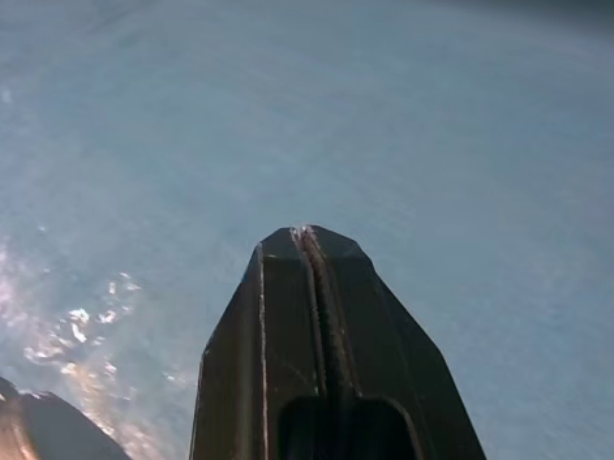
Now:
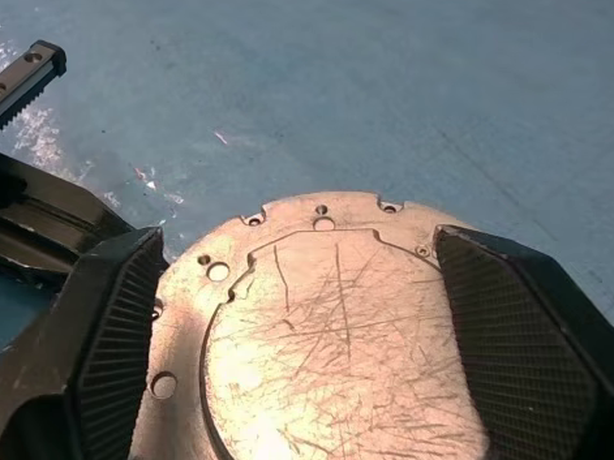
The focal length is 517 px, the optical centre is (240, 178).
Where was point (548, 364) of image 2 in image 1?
on the gripper
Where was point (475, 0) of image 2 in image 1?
[266, 176]
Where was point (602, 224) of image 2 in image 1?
hidden
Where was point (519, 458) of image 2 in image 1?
on the gripper
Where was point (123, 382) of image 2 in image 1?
on the gripper
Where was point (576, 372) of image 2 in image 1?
on the gripper
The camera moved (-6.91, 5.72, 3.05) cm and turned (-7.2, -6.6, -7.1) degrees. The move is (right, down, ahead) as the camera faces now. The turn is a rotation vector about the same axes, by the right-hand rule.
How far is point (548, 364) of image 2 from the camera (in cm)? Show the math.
Same point in image 1: it moves with the camera, so can't triangulate
Estimated depth ≈ 6.8 cm
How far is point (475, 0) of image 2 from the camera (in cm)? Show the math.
Same point in image 1: (266, 176)
Lens distortion: small
With the camera's turn undone = (266, 176) rotated by (7.2, 6.6, 7.1) degrees = (331, 117)
Parallax in x = 331 − 475 = -144 px
Pixels from centre = 331 − 240 = 91 px
Depth = (focal length × move right − pixels from centre × move ahead) ÷ parallax = (517 × (-6.91) − 91 × 3.05) ÷ (-144) = (-3572.47 − 277.55) ÷ (-144) = -3850.02 ÷ (-144) = 26.7 cm
